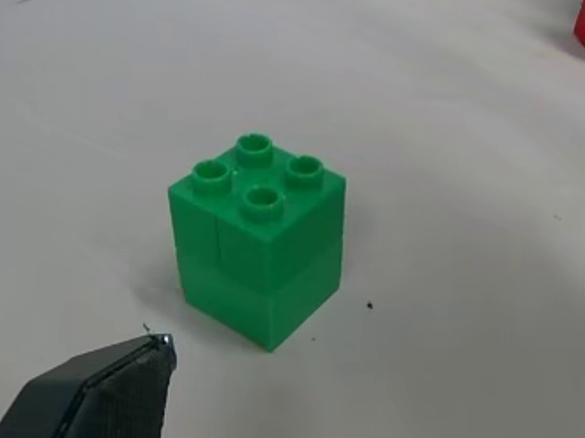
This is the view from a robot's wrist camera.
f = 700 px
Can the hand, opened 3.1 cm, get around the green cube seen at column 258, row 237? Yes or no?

no

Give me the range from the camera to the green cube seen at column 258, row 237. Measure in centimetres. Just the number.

16

